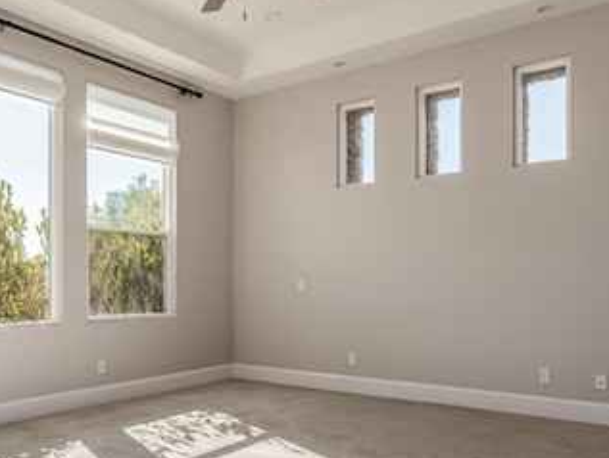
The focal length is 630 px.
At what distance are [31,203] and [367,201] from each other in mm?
3122

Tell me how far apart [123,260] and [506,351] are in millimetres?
3430

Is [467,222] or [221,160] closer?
[467,222]

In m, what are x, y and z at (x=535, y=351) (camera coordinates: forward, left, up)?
(5.36, -1.83, -1.00)

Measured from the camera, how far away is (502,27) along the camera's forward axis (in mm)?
5650

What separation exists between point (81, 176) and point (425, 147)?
3.12 metres

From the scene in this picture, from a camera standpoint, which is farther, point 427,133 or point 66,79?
point 427,133

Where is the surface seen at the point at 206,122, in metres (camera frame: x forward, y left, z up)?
(6.80, 1.07, 1.13)

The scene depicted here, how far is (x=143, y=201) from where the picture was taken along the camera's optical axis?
6036mm

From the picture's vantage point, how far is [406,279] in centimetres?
602

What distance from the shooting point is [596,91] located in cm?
529

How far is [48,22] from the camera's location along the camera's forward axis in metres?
4.91

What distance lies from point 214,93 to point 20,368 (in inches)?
144

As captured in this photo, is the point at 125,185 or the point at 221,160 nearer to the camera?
the point at 125,185

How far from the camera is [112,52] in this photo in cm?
557

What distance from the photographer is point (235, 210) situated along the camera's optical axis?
23.3 ft

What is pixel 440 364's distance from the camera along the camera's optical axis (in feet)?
18.9

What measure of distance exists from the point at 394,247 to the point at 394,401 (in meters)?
1.42

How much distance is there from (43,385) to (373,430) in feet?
8.55

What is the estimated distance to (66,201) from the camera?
16.7 ft

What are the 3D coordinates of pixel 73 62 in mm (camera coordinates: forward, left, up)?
(5244, 1952, 1399)
